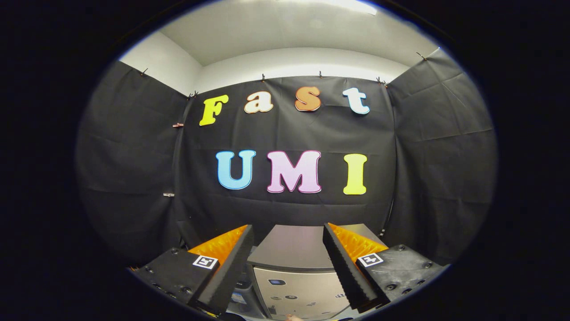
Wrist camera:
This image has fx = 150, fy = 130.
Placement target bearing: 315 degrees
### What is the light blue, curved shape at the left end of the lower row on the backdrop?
The letter U.

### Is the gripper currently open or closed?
It is open.

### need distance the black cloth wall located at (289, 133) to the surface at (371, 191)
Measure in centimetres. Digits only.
73.1

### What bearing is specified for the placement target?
315 degrees.

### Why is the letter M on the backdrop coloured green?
It is not green; it is pinkish-purple.

